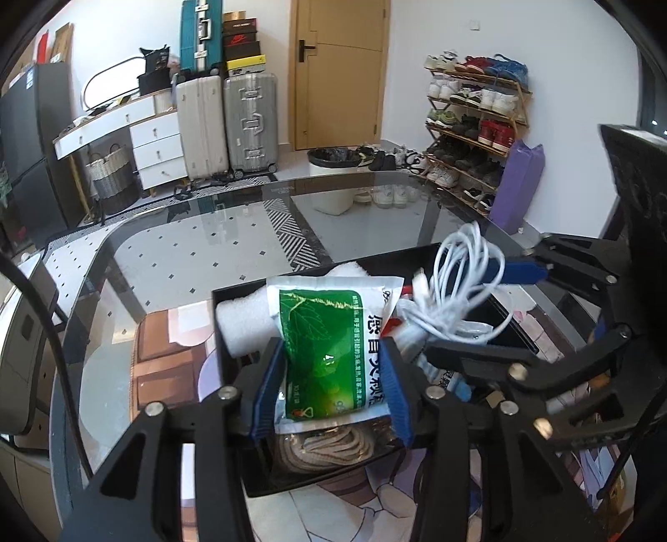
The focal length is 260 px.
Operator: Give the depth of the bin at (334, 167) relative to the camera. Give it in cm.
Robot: 103.9 cm.
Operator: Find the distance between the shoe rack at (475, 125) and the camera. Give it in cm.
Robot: 118.4 cm.
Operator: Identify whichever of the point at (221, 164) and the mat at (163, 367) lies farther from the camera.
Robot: The point at (221, 164).
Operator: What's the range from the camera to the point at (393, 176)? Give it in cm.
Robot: 53.7 cm.
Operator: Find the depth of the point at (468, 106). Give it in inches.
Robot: 42.4 in.
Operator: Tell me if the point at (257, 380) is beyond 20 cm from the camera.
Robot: Nope.
